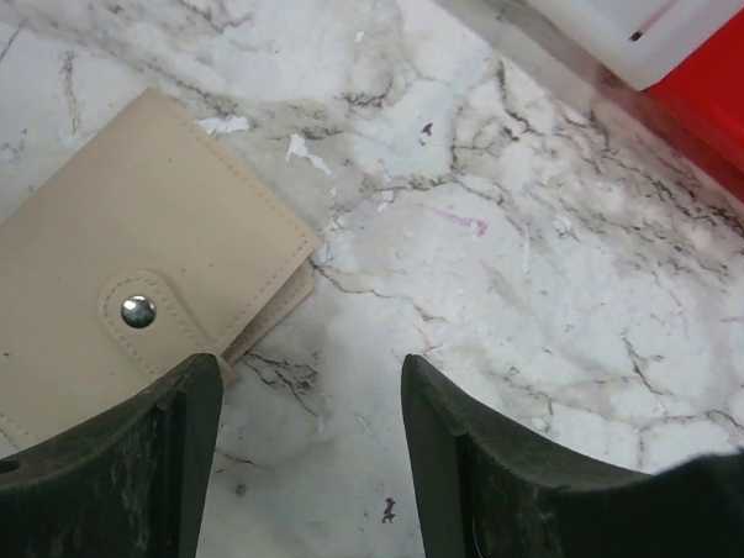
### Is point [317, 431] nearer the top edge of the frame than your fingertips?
No

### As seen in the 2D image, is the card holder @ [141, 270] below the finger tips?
No

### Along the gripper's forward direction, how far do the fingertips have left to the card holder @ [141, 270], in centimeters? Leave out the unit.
2.5

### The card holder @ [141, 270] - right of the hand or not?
No

